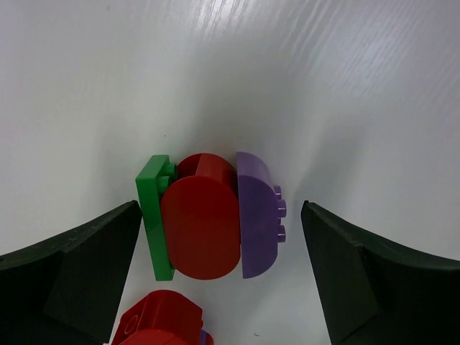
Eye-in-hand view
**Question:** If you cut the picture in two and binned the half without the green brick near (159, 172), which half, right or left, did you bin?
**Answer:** right

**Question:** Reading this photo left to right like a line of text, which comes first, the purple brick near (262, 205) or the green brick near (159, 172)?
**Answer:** the green brick

